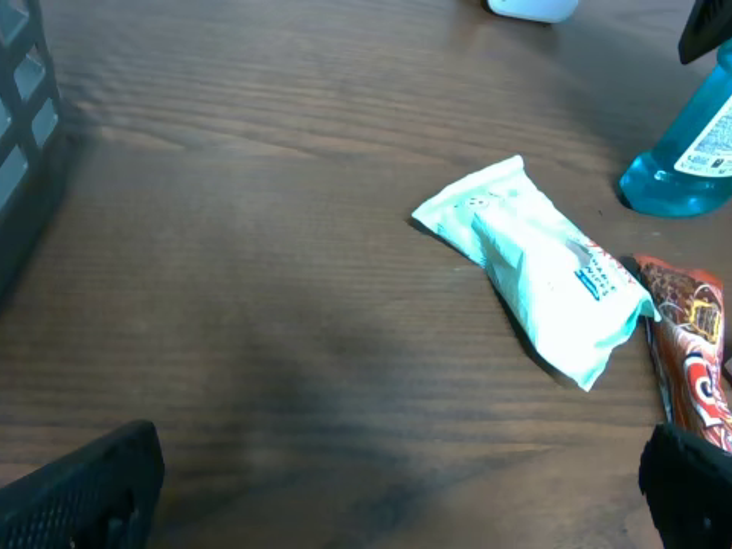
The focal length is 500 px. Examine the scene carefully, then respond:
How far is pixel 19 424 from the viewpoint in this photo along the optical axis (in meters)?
0.19

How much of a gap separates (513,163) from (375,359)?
0.470 ft

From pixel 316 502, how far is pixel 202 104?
23.9cm

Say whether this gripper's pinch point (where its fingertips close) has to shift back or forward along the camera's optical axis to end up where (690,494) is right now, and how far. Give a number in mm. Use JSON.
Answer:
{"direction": "back", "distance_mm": 22}

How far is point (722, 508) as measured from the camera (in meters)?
0.07

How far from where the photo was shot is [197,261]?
0.24 metres

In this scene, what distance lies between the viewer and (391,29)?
1.303 feet

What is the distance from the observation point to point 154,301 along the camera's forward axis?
227 mm

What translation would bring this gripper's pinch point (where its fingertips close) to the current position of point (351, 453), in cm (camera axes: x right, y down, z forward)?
(-1.1, 3.8, 10.5)

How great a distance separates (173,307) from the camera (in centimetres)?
22.6

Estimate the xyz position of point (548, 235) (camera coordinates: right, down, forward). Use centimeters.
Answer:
(9.1, -1.9, 24.1)

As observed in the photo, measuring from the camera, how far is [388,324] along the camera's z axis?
0.24 metres

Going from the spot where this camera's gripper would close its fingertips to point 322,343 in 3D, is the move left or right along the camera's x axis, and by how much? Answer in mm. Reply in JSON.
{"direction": "left", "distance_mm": 25}

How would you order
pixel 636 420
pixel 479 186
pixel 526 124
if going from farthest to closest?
pixel 526 124 > pixel 479 186 > pixel 636 420

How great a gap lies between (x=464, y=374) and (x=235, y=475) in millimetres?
106

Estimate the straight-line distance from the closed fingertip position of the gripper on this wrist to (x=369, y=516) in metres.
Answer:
0.11

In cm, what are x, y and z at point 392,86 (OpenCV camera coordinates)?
(1.9, -13.4, 35.2)

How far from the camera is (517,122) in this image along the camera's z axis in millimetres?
350

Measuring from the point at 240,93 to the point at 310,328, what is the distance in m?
0.17

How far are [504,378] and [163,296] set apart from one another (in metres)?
0.16

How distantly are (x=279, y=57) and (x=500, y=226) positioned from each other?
210mm

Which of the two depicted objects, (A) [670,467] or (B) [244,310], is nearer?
(A) [670,467]

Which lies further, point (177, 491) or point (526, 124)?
point (526, 124)

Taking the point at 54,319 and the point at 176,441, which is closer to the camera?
the point at 176,441

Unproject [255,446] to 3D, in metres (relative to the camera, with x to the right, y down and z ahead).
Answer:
(-0.043, 0.067, 0.197)

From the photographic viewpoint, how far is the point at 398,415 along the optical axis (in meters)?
0.21

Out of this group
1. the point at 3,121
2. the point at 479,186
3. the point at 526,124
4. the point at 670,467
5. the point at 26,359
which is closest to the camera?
the point at 670,467
